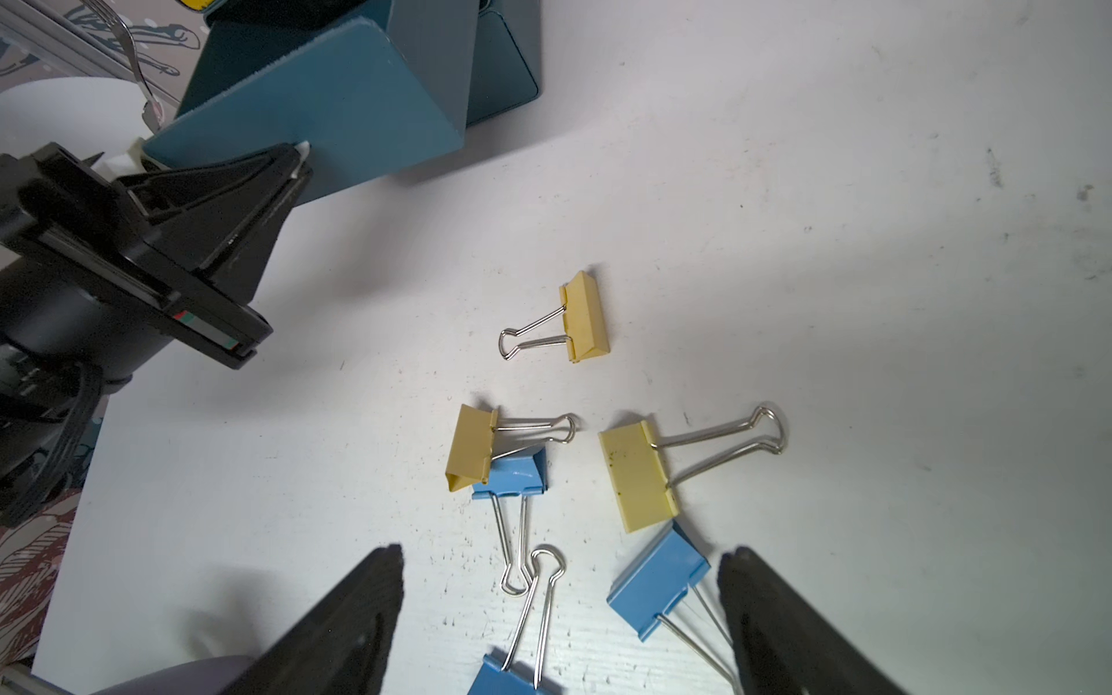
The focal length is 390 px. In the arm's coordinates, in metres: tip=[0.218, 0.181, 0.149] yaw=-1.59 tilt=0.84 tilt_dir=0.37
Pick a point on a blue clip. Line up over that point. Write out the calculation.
Blue clip: pixel (669, 568)
Spot straight below the gripper: (654, 516)
Error right in the image ≈ 0.006 m
Error up in the image ≈ -0.023 m
Image right, in the arm's axes = (cos(yaw), sin(yaw)) = (cos(-1.59), sin(-1.59)) = (-0.019, -1.000)
Image up, in the arm's axes = (-sin(yaw), cos(yaw)) = (1.000, -0.019)
Move = error right × image right + error up × image up = 0.006 × (-0.019, -1.000) + (-0.023) × (1.000, -0.019) = (-0.023, -0.006) m
Goal = tip + move = (0.218, 0.181) + (-0.023, -0.006) = (0.195, 0.175) m
Length of the move = √((-0.023)² + (-0.006)²) = 0.024 m
Already lined up (within 0.02 m)? 0.024 ≥ 0.02, so no
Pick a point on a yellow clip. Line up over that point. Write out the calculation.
Yellow clip: pixel (581, 305)
Spot straight below the gripper: (654, 516)
Error right in the image ≈ -0.039 m
Error up in the image ≈ 0.117 m
Image right, in the arm's axes = (cos(yaw), sin(yaw)) = (cos(-1.59), sin(-1.59)) = (-0.019, -1.000)
Image up, in the arm's axes = (-sin(yaw), cos(yaw)) = (1.000, -0.019)
Move = error right × image right + error up × image up = -0.039 × (-0.019, -1.000) + 0.117 × (1.000, -0.019) = (0.118, 0.037) m
Goal = tip + move = (0.218, 0.181) + (0.118, 0.037) = (0.336, 0.218) m
Length of the move = √(0.118² + 0.037²) = 0.124 m
Already lined up (within 0.02 m)? 0.124 ≥ 0.02, so no
